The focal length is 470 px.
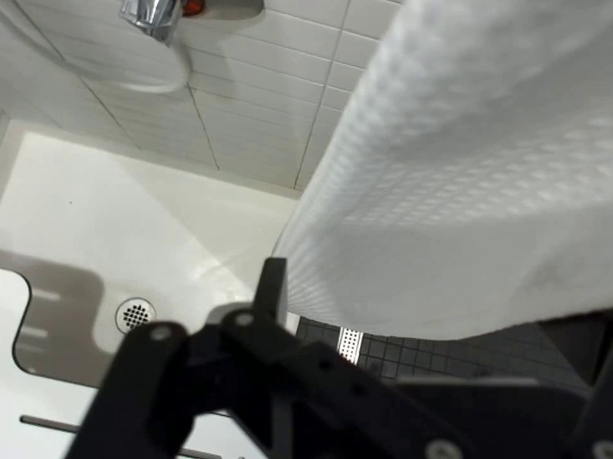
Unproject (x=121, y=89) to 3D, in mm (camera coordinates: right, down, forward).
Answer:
(-375, -286, 976)

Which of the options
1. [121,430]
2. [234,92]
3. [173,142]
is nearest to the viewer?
[121,430]

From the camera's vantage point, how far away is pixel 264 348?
103mm

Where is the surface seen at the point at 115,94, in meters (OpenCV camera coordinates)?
(-0.406, -0.289, 1.022)

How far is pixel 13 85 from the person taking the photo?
1.151 m

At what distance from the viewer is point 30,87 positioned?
1.139 meters

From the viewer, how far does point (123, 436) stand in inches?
3.15

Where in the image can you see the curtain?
[463, 255]

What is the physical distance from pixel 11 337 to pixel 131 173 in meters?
0.774

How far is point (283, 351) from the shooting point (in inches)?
3.86

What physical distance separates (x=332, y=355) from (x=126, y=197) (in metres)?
1.654

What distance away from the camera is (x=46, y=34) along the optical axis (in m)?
0.815

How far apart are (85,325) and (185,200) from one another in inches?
20.28

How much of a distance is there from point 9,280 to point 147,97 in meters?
0.474

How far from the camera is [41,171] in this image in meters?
1.603

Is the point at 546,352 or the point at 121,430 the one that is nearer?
the point at 121,430

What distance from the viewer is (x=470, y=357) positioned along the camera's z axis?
158.0 centimetres

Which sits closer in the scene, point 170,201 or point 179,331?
point 179,331
